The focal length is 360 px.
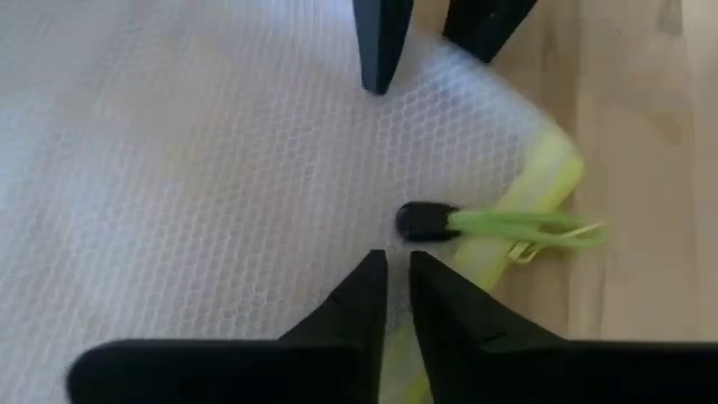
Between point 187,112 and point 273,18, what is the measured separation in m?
0.050

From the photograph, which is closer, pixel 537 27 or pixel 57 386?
pixel 57 386

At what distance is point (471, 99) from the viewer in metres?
0.133

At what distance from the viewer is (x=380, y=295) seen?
0.081 meters

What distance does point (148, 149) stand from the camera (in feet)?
0.399

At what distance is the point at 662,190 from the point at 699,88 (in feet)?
0.176

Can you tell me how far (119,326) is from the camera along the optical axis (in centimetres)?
10.6

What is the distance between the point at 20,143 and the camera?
119 mm

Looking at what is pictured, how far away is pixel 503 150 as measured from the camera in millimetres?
128

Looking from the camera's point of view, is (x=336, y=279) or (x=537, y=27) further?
(x=537, y=27)

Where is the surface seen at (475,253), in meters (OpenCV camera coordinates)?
(0.036, 0.015, 0.116)

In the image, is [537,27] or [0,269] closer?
[0,269]

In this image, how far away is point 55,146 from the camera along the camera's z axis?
0.119 m

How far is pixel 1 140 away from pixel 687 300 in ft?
0.772

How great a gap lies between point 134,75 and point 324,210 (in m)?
0.085

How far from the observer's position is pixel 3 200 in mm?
113

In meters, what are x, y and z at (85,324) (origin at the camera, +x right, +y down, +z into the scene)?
(-0.081, 0.035, 0.105)

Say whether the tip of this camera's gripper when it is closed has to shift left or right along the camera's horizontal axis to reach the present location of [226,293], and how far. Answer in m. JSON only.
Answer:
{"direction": "left", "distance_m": 0.052}

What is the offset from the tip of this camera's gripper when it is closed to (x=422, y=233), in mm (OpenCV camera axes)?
(9, -10, 3)

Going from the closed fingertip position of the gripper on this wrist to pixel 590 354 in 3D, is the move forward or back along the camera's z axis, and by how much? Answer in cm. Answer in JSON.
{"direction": "back", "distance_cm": 7.5}

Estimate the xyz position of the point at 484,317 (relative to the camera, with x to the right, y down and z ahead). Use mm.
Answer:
(22, 20, 66)

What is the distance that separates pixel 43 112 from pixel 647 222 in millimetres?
215

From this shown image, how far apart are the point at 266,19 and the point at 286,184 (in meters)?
0.069

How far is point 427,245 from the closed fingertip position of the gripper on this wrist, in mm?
15

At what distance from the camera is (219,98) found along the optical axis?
0.129 meters
